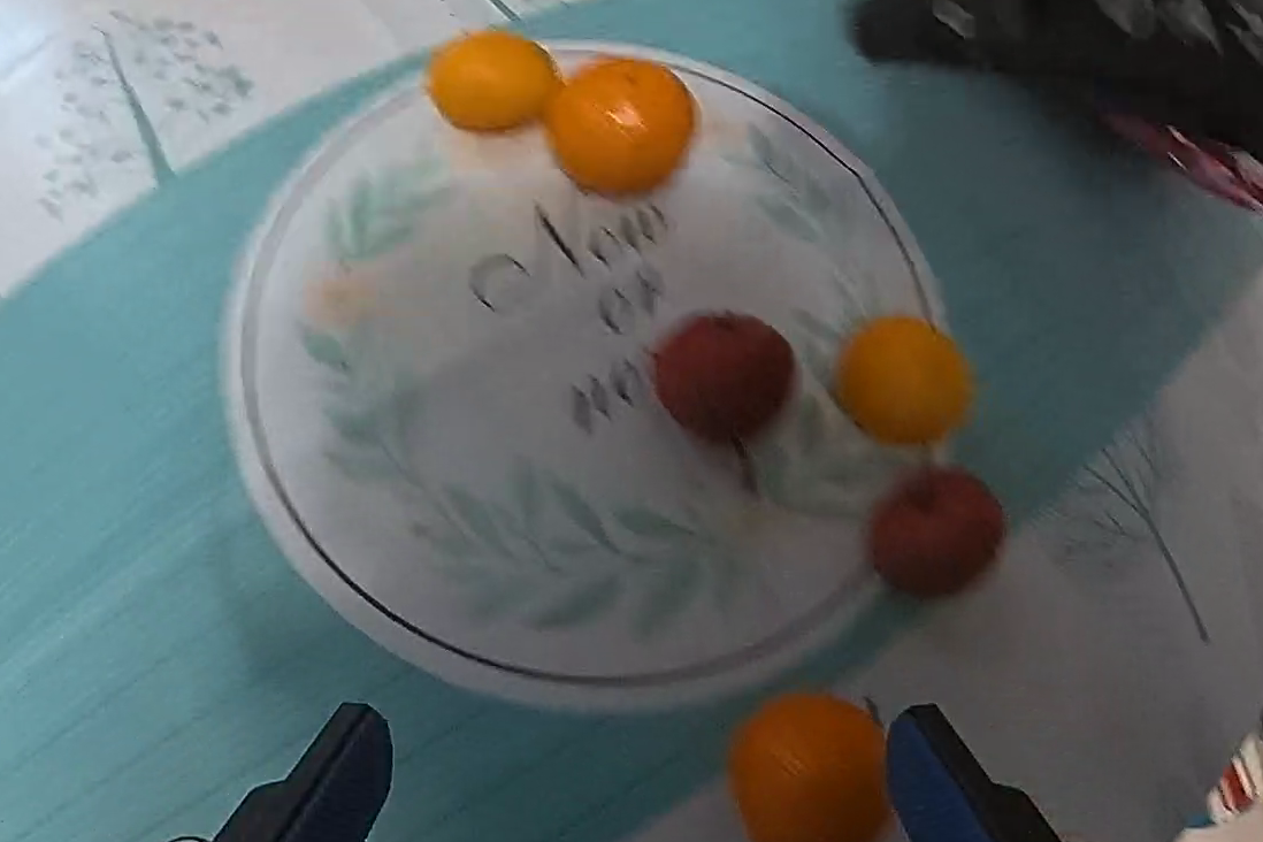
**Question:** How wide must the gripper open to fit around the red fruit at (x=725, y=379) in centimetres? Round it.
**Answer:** 3 cm

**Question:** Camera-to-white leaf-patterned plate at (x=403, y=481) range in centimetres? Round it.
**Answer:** 16 cm

